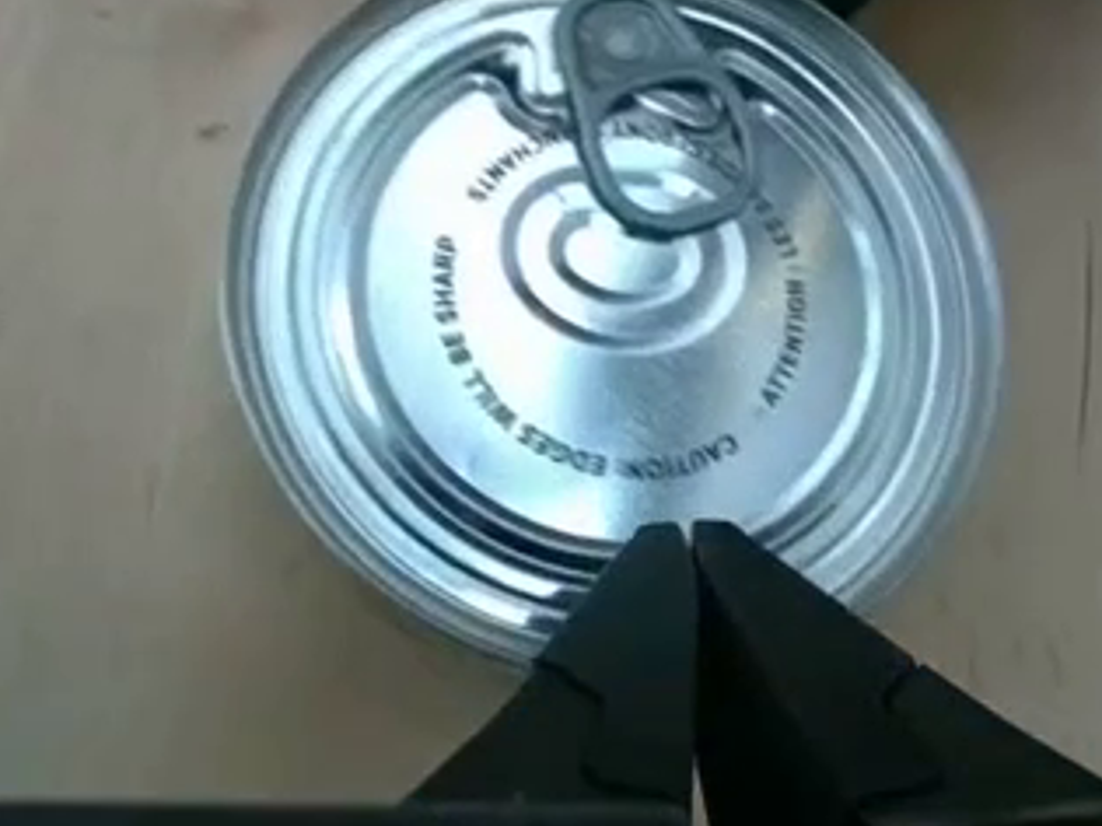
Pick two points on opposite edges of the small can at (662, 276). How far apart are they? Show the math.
Physical size ~ 8.4 cm
Opposite edges: (229, 340), (984, 230)
Size in pixels = sqrt((984 - 229)**2 + (340 - 230)**2) = 763 px
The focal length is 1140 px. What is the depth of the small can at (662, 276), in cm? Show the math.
Depth = focal length * physical size / size in pixels = 1140 * 8.4 / 763 = 12.6 cm
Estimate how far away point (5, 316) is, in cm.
14.0
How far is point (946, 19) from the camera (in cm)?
18.3
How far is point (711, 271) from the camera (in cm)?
12.5
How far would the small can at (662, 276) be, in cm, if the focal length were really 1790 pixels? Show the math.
Depth = focal length * physical size / size in pixels = 1790 * 8.4 / 763 = 19.7 cm
